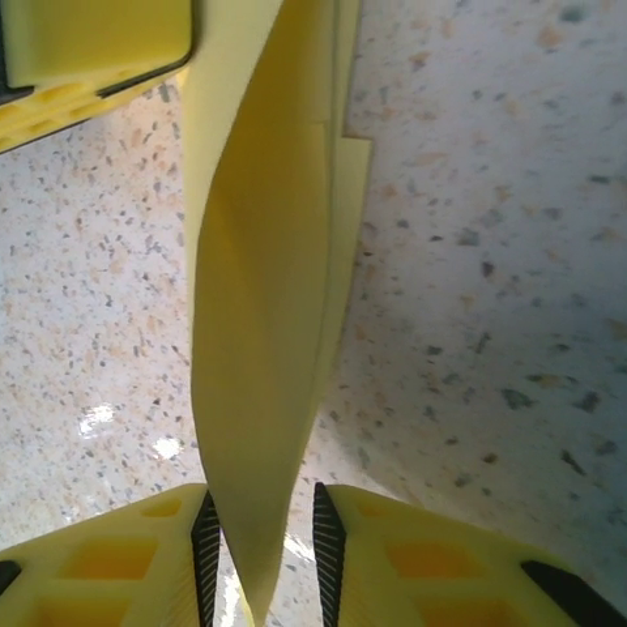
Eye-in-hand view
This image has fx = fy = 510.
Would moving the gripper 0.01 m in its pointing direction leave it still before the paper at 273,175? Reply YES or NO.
YES
